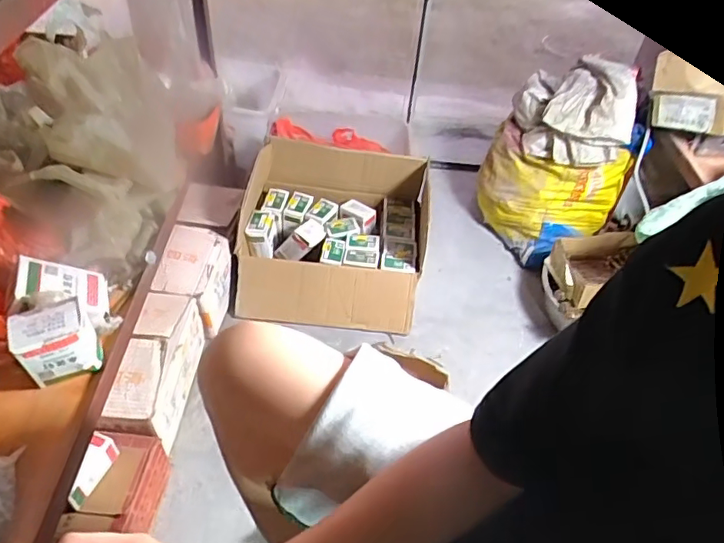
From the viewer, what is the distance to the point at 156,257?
787 mm

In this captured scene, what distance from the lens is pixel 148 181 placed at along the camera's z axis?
2.454ft

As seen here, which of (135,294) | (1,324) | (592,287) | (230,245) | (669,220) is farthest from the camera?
(230,245)

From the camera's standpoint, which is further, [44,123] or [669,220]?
[669,220]

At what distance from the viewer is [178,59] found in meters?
0.931

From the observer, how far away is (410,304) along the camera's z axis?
1.122m

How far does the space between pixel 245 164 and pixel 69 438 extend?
80.6cm

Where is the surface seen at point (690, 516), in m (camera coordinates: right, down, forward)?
(0.241, 0.180, 0.407)

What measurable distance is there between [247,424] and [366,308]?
652 millimetres

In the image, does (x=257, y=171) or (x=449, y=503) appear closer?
(x=449, y=503)

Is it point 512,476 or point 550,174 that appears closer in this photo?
point 512,476

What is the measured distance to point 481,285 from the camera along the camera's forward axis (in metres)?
1.215

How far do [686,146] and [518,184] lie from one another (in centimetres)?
31.3

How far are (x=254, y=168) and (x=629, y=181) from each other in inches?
30.93

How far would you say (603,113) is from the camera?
1.003m

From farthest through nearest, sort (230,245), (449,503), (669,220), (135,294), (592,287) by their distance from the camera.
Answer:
(230,245) > (592,287) > (669,220) > (135,294) > (449,503)

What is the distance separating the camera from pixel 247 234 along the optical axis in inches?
45.87

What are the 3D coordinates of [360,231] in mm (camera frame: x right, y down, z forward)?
(-4, -86, 1204)

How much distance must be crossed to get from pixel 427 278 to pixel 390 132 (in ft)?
1.394

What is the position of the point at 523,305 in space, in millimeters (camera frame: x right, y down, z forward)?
(351, 74, 1204)

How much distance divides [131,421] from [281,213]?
0.551m

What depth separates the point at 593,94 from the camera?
104.4 cm

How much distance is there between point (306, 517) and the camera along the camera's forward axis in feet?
1.555
